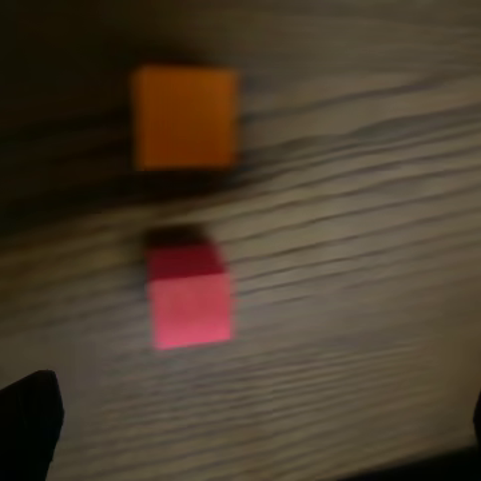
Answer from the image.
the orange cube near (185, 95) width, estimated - 2.7 centimeters
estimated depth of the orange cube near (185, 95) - 11.6 centimeters
